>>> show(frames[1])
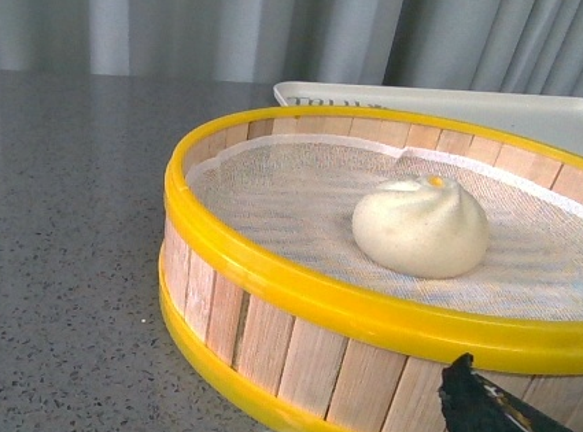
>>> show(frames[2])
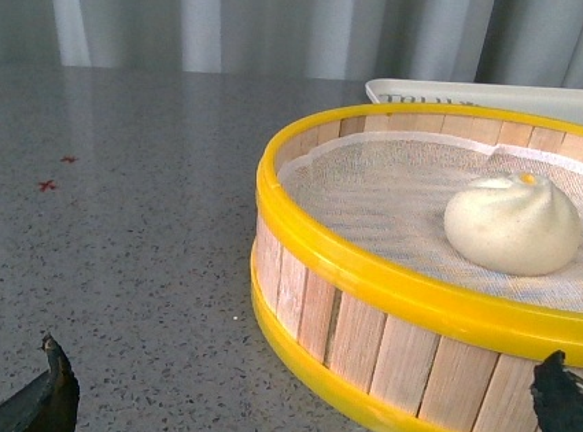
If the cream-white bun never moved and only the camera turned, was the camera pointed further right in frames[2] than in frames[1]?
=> No
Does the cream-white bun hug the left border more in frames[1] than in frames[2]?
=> Yes
